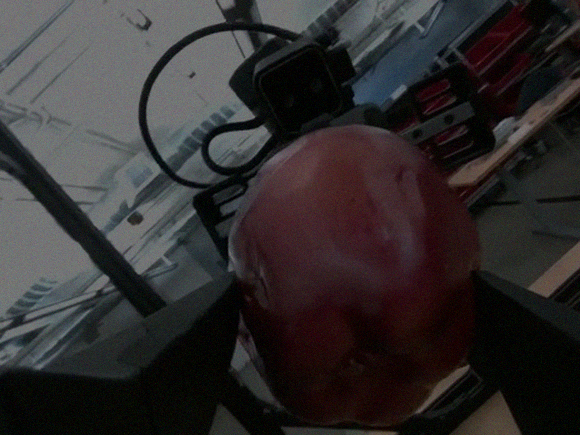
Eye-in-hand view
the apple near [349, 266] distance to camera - 8 centimetres.
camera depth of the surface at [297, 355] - 9 centimetres.
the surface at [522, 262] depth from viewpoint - 274 centimetres.
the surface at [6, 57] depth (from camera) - 244 centimetres.
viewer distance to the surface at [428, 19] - 493 centimetres.
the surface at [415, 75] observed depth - 493 centimetres.
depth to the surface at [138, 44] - 300 centimetres.
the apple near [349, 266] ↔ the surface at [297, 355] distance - 2 centimetres.
